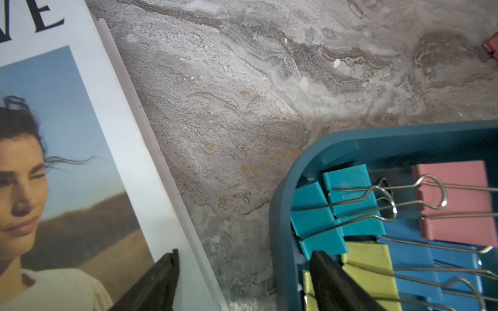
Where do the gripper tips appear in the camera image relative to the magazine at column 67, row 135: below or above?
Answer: below
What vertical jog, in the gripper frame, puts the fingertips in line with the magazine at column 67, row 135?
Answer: up 2.1 inches
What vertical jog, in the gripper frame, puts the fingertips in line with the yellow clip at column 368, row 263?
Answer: down 1.4 inches
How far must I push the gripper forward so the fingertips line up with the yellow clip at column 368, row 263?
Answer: 0.7 inches
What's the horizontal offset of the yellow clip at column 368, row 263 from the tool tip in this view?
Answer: right 3.6 inches
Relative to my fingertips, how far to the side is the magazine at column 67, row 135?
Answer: left 4.0 inches
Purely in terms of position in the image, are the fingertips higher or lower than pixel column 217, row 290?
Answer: higher
